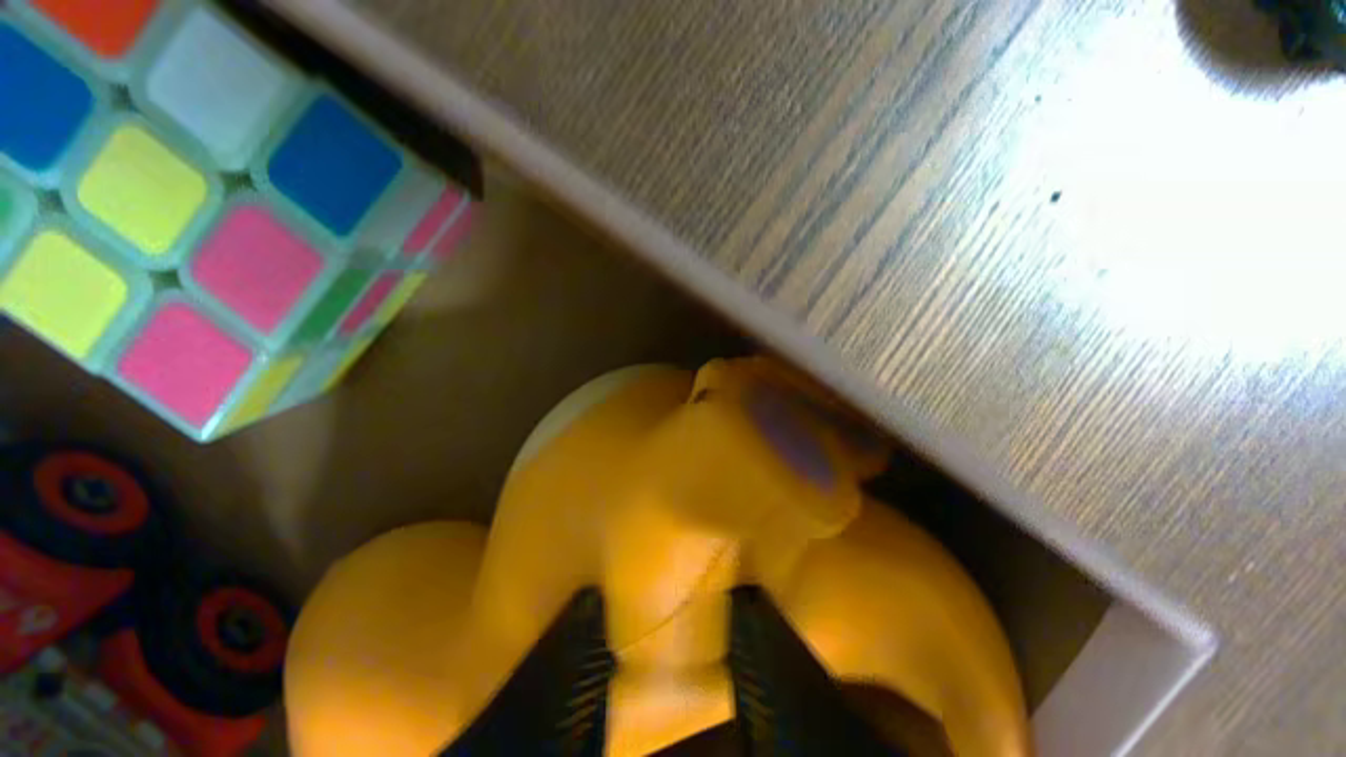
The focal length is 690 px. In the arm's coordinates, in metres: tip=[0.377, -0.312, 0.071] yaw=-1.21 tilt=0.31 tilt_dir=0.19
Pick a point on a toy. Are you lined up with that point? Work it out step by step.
Toy: at (184, 629)
Going straight down, the gripper lands at: (669, 622)
Gap right in the image ≈ -0.103 m
Gap up in the image ≈ -0.029 m
Image right, in the arm's axes = (cos(yaw), sin(yaw)) = (cos(-1.21), sin(-1.21)) = (0.353, -0.936)
Image up, in the arm's axes = (-sin(yaw), cos(yaw)) = (0.936, 0.353)
Move = gap right × image right + gap up × image up = -0.103 × (0.353, -0.936) + (-0.029) × (0.936, 0.353) = (-0.064, 0.086) m
Target = tip + move = (0.377, -0.312) + (-0.064, 0.086) = (0.313, -0.226) m
Distance to move = √((-0.064)² + 0.086²) = 0.107 m
Lined up (within 0.02 m)? 0.107 ≥ 0.02, so no
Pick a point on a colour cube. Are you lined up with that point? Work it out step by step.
Colour cube: at (232, 228)
Going straight down, the gripper lands at: (669, 622)
Gap right in the image ≈ -0.066 m
Gap up in the image ≈ 0.055 m
Image right, in the arm's axes = (cos(yaw), sin(yaw)) = (cos(-1.21), sin(-1.21)) = (0.353, -0.936)
Image up, in the arm's axes = (-sin(yaw), cos(yaw)) = (0.936, 0.353)
Move = gap right × image right + gap up × image up = -0.066 × (0.353, -0.936) + 0.055 × (0.936, 0.353) = (0.028, 0.081) m
Target = tip + move = (0.377, -0.312) + (0.028, 0.081) = (0.405, -0.231) m
Distance to move = √(0.028² + 0.081²) = 0.086 m
Lined up (within 0.02 m)? 0.086 ≥ 0.02, so no
